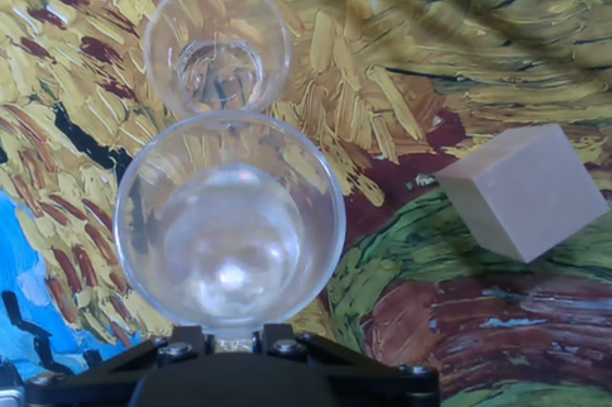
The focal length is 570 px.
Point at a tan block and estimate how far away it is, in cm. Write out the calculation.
Location: (524, 192)
Endpoints: (467, 227), (578, 157)
Apparent span = √((578 - 467)² + (227 - 157)²) = 131 px
Real span ≈ 7.9 cm
Depth = focal length × real span / apparent span = 570 × 7.9 / 131 = 34.4 cm
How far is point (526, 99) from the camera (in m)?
0.384
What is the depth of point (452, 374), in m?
0.389
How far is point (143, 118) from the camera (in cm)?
38.0
